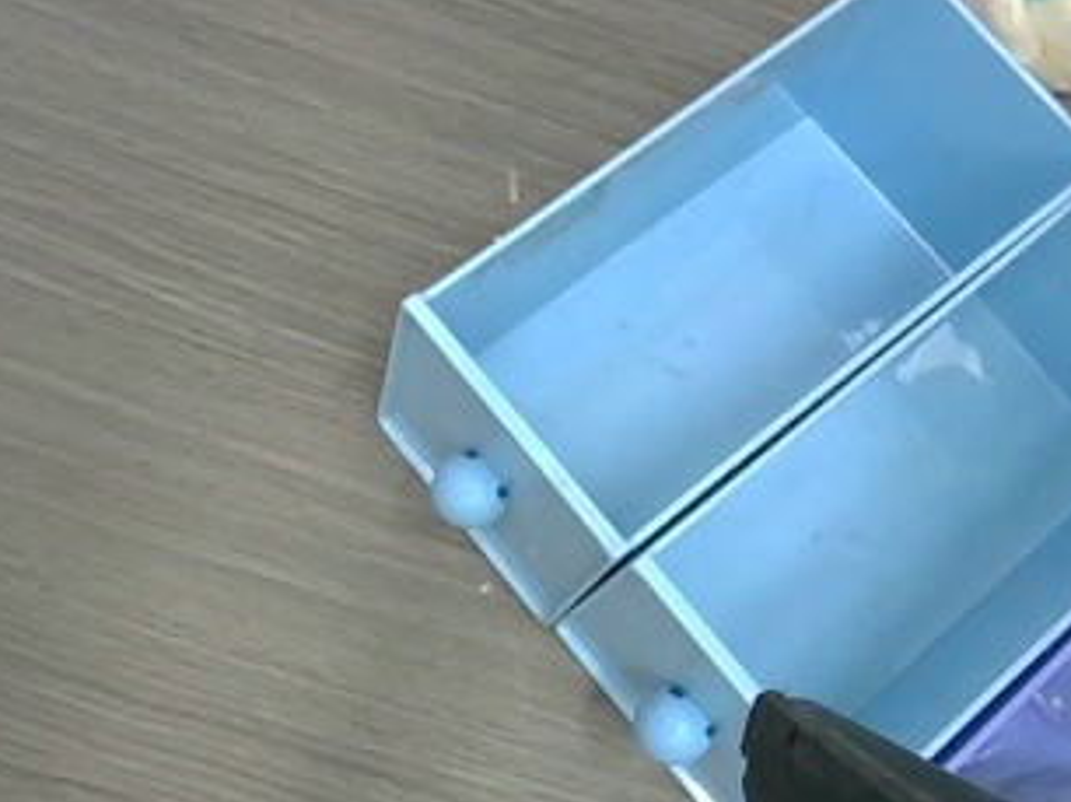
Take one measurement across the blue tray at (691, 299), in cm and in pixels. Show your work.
Physical span ~ 18.1 cm
Edges: (436, 498), (991, 43)
Span in the image = sqrt((991 - 436)**2 + (498 - 43)**2) = 718 px
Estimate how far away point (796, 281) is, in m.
0.393
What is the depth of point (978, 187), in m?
0.370
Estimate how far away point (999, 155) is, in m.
0.357
